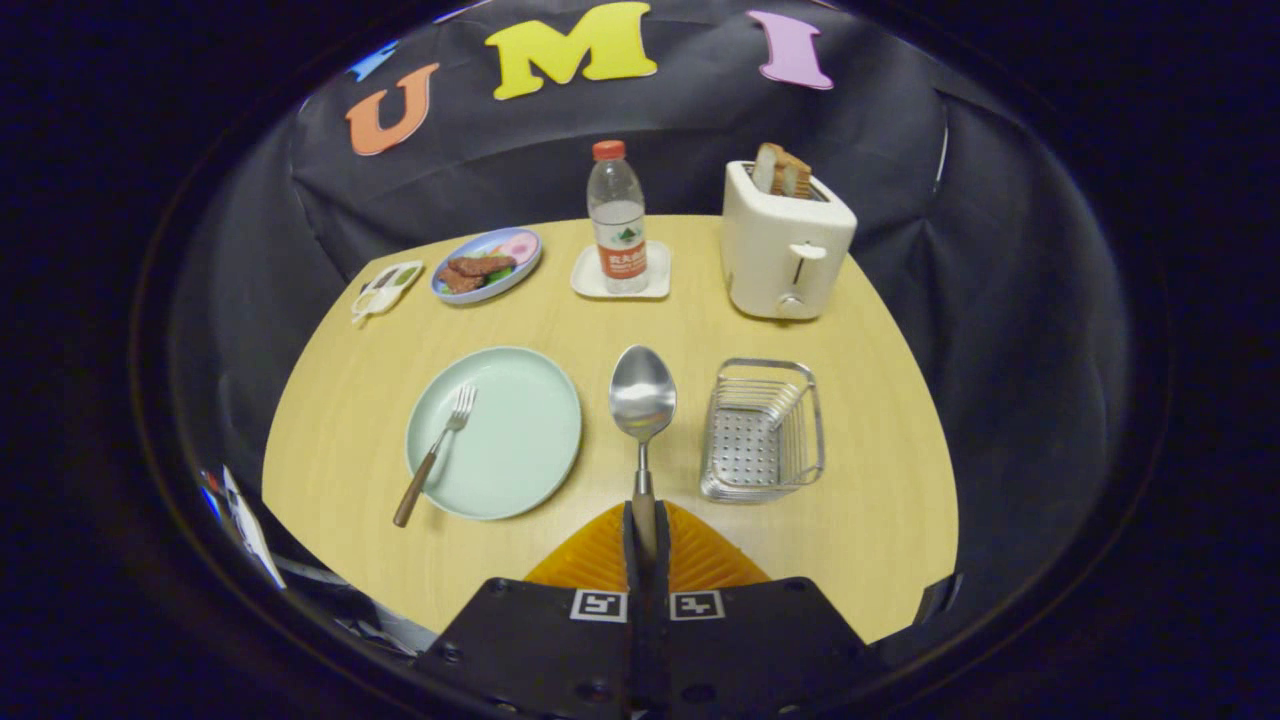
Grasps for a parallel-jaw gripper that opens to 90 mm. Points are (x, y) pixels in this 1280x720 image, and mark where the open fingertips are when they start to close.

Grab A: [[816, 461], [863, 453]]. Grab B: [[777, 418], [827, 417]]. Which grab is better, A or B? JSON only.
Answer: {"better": "B", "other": "finger_hits_object"}

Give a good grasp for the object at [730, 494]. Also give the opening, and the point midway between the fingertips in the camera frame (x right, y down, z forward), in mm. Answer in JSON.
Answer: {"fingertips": [[780, 419], [825, 424]], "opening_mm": 39, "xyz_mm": [119, 49, 226]}

